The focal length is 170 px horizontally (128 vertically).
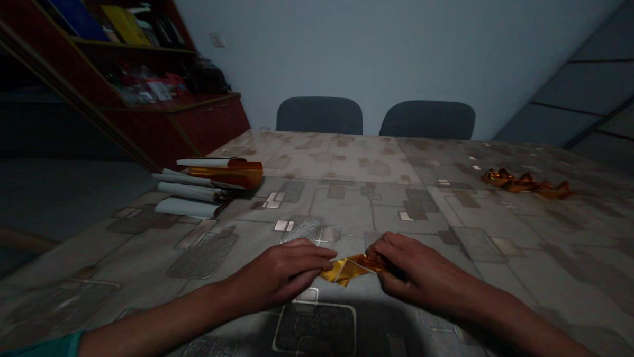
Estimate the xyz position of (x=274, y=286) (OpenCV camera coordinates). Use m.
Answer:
(-0.045, 0.157, 0.193)

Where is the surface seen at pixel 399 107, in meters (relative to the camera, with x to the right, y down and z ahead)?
(0.345, -0.395, 0.651)

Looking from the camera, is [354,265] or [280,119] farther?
[280,119]

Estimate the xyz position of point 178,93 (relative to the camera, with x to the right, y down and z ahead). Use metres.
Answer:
(-1.079, -0.887, 1.403)

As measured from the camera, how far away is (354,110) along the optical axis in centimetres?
70.5

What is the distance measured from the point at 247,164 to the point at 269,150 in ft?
0.63

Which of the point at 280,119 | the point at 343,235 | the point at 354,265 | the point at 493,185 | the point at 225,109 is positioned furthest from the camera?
the point at 225,109

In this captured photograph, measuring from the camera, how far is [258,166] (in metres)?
0.41

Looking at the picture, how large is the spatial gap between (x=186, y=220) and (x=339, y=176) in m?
0.34

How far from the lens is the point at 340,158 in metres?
0.54

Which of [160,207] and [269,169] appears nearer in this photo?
[160,207]

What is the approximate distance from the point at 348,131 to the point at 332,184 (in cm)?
43.2

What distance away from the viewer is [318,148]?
1.949 ft

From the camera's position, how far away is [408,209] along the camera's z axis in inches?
13.38

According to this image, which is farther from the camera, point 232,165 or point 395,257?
point 232,165

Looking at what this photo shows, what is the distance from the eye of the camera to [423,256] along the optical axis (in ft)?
0.66

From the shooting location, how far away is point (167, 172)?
0.36 m

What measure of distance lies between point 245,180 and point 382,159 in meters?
0.41

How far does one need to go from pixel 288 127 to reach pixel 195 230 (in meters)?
0.61

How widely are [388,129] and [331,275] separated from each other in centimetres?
74.0

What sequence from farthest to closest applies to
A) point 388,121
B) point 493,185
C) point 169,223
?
point 388,121, point 493,185, point 169,223

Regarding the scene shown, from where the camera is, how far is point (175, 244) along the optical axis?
302 millimetres

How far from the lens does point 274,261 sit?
0.20 metres
